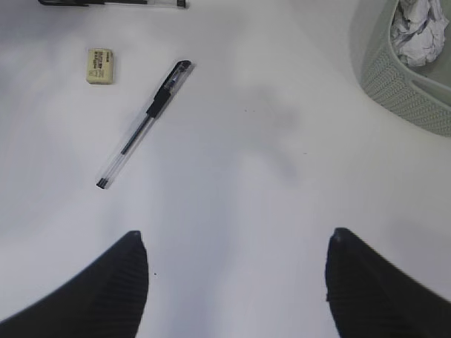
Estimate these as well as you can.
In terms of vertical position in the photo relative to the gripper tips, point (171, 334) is further down.
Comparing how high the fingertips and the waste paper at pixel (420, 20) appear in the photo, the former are lower.
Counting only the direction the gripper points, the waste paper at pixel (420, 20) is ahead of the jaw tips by 25.9 cm.
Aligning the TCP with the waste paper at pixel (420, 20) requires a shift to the right.
